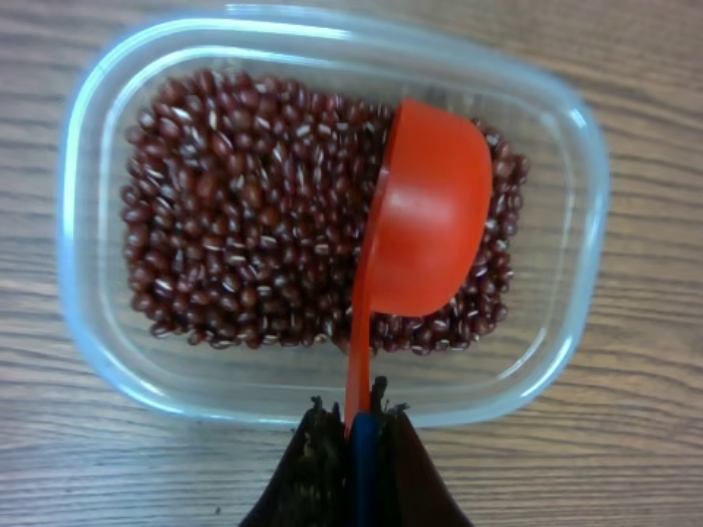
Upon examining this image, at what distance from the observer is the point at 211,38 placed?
0.616ft

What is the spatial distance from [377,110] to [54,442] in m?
0.196

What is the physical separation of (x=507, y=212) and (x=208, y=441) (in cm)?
16.7

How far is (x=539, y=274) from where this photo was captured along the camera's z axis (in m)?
0.232

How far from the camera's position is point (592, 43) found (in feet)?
0.701

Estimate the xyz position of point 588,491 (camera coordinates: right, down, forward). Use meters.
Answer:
(0.135, 0.130, 0.264)

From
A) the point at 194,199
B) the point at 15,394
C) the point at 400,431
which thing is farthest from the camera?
the point at 15,394

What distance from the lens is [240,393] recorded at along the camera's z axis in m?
0.219

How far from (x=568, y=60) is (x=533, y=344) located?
0.452 feet

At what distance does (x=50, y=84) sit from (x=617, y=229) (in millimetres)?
259

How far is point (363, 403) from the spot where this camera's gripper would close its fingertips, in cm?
0.8

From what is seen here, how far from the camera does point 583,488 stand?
26.3 centimetres

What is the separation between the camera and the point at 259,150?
16.0 centimetres

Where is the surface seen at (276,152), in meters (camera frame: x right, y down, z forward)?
(-0.025, -0.037, 0.161)

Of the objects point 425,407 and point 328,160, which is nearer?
point 328,160

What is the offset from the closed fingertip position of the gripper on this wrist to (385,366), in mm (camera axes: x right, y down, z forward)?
(13, 15, 133)

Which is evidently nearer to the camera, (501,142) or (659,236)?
(501,142)

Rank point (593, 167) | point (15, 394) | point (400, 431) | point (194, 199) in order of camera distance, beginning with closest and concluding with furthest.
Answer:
point (400, 431) < point (194, 199) < point (15, 394) < point (593, 167)

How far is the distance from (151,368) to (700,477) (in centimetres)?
31.7

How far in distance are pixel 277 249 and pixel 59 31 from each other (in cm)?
11.7

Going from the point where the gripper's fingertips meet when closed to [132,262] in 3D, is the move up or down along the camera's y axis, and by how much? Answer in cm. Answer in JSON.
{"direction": "up", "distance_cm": 3.5}

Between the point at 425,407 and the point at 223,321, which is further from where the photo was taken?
the point at 425,407

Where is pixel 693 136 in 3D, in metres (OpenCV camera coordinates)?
(0.173, -0.064, 0.231)

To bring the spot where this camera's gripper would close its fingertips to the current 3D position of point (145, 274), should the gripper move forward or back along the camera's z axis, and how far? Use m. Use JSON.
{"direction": "forward", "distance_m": 0.059}

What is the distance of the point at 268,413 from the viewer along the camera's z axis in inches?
8.73

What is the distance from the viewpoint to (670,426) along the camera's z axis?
265 millimetres

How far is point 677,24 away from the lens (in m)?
0.218
